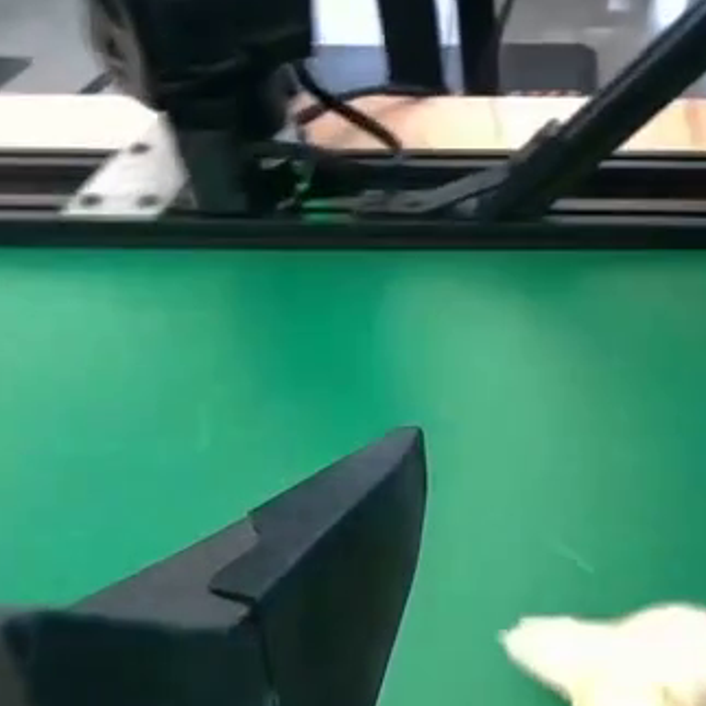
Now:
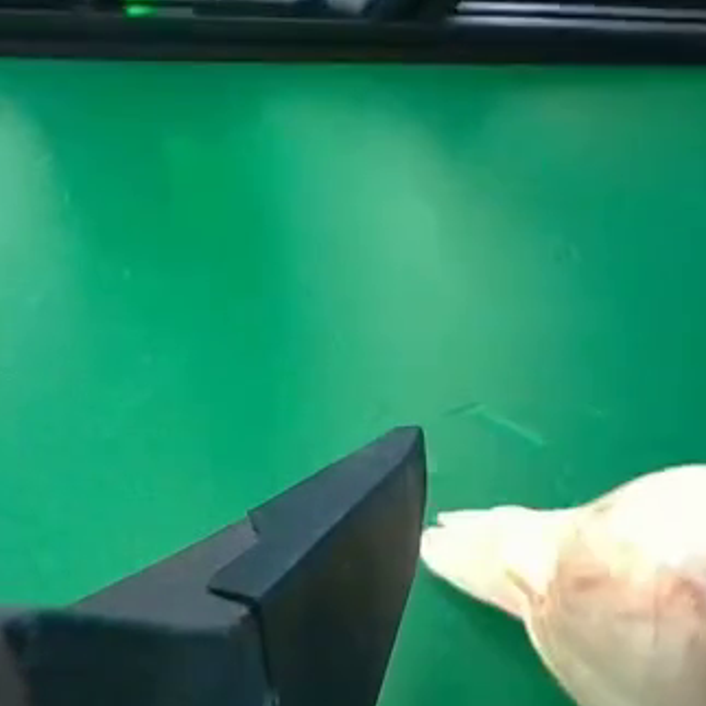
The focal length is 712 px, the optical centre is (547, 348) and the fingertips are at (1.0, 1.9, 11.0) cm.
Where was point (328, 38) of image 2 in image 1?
[454, 233]
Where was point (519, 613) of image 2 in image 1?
[565, 700]
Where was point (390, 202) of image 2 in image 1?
[491, 356]
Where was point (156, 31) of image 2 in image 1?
[326, 232]
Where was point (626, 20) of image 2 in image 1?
[683, 213]
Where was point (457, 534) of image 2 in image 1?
[529, 638]
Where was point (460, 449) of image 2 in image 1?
[532, 570]
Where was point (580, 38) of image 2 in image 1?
[645, 229]
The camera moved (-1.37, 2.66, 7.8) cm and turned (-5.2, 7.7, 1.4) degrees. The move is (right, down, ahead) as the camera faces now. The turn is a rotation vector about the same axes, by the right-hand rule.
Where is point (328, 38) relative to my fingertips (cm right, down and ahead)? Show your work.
Match in image 1: (454, 233)
Lens distortion: small
Corrected for the turn = (454, 233) rotated by (5.2, -7.7, -1.4) degrees = (348, 165)
Disparity in y = 165 - 38 = 127 px
Pixels from centre = 165 - 348 = -183 px
Depth = (focal length * move down - pixels from centre * move ahead) / disparity = (712 * 2.66 - (-183) * 7.8) / 127 = (1893.92 - (-1427.4)) / 127 = 3321.32 / 127 = 26.2 cm
Right of the camera: about -8.1 cm
Down from the camera: about -11.5 cm
From the fingertips = (right, down, depth) - fingertips = (-8.1, -11.5, 26.2) - (1.0, 1.9, 11.0) = (-9.1, -13.4, 15.2) cm
Would closing now pinch that exact spot? no
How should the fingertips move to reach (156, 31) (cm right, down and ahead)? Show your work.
Match in image 1: (326, 232)
Lens distortion: small
Corrected for the turn = (326, 232) rotated by (5.2, -7.7, -1.4) degrees = (206, 163)
Disparity in y = 163 - 31 = 132 px
Pixels from centre = 163 - 348 = -185 px
Depth = (focal length * move down - pixels from centre * move ahead) / disparity = (712 * 2.66 - (-185) * 7.8) / 132 = (1893.92 - (-1443)) / 132 = 3336.92 / 132 = 25.3 cm
Right of the camera: about -14.2 cm
Down from the camera: about -11.4 cm
From the fingertips = (right, down, depth) - fingertips = (-14.2, -11.4, 25.3) - (1.0, 1.9, 11.0) = (-15.2, -13.3, 14.3) cm
Would closing now pinch that exact spot? no
